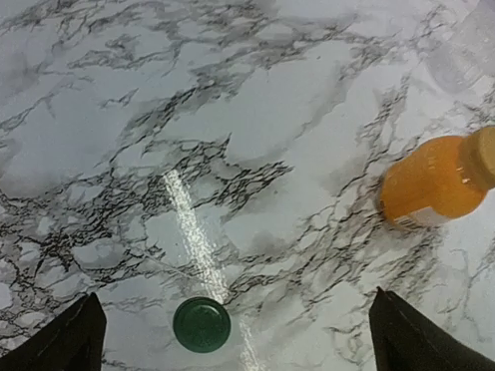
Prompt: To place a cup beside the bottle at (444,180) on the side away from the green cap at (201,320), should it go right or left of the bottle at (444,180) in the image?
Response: right

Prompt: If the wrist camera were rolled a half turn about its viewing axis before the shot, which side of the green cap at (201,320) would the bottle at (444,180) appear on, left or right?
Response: left

